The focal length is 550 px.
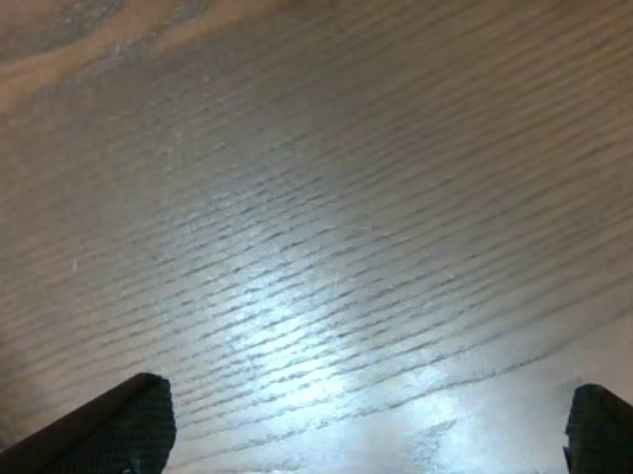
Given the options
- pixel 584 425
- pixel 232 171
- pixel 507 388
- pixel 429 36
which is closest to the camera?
pixel 584 425

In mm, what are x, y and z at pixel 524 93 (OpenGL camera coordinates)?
(72, 49, -181)

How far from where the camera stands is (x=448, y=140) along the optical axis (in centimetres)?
18.9

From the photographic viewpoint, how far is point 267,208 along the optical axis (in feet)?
0.66

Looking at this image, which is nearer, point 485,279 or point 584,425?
point 584,425

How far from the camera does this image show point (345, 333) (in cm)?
21.9

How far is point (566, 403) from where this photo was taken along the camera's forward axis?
0.23m

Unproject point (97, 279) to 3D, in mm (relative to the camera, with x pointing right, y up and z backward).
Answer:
(-83, -16, -217)

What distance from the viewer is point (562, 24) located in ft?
0.57

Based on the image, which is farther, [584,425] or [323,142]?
[323,142]

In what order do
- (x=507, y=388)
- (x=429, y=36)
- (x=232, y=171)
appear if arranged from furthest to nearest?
(x=507, y=388) > (x=232, y=171) > (x=429, y=36)

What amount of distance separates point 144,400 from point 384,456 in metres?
0.18

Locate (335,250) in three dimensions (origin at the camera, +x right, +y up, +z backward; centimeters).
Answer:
(0.8, -0.5, -20.7)

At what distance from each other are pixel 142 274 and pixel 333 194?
3.11 inches

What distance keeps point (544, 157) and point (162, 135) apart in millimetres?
135

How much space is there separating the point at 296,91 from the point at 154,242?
7.7 centimetres

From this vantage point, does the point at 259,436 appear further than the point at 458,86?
Yes

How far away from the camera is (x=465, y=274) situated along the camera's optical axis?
20.7 centimetres

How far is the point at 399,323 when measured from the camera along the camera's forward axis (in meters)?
0.22

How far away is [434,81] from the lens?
18.2 centimetres

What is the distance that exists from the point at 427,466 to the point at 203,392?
10.4cm

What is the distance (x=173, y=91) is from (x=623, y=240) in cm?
17.3

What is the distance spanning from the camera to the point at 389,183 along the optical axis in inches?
7.72
